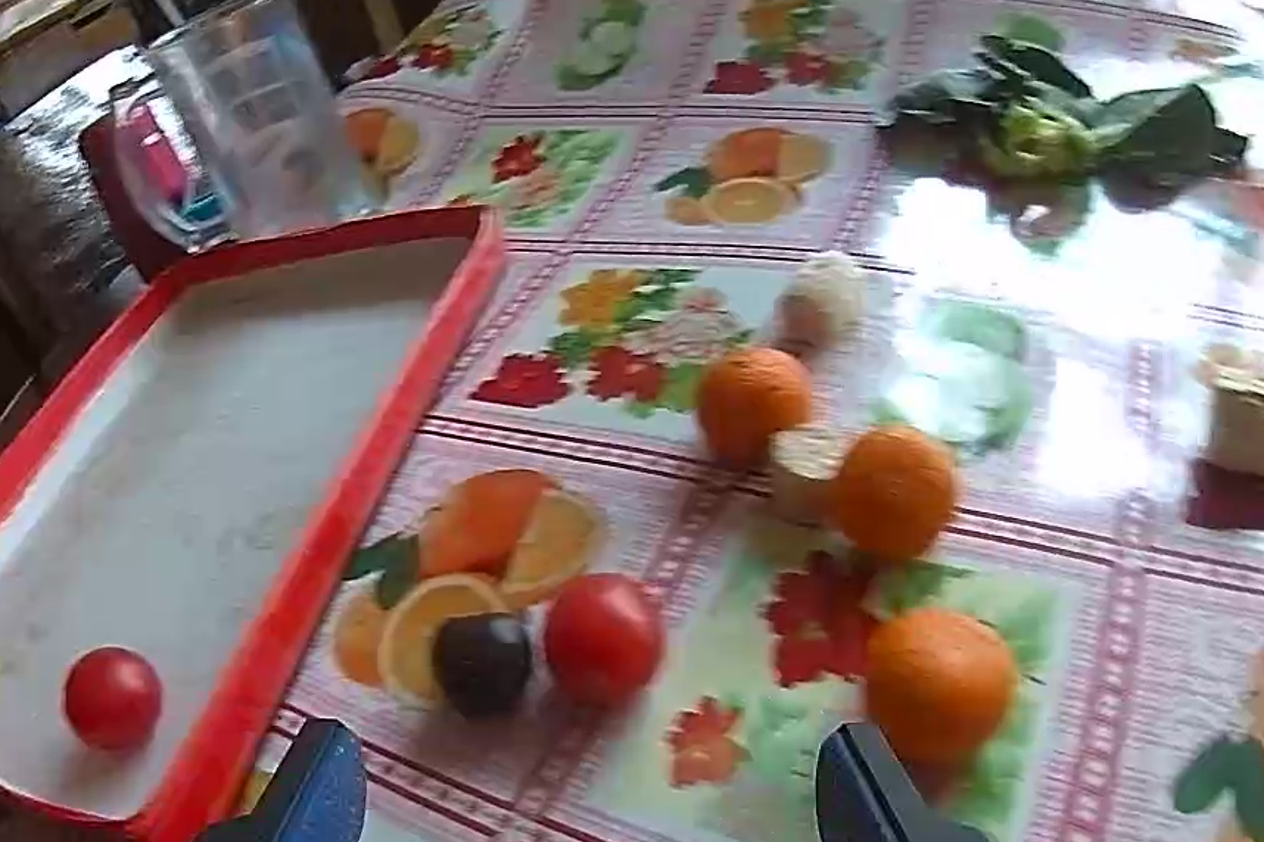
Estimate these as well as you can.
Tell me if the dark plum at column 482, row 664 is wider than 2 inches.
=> No
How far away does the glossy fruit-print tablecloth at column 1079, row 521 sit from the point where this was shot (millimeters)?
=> 227 millimeters
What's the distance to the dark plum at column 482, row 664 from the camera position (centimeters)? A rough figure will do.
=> 22 centimeters
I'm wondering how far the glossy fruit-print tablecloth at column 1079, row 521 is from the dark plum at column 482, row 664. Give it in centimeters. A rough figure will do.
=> 17 centimeters
